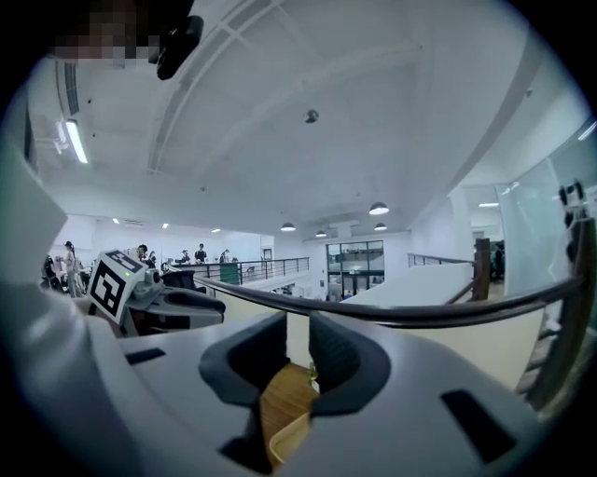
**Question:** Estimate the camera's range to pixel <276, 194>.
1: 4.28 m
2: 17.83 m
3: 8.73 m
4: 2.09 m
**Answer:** 1

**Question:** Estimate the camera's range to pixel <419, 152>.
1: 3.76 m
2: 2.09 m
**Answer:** 2

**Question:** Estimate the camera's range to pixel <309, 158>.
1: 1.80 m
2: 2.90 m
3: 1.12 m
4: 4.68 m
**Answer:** 2

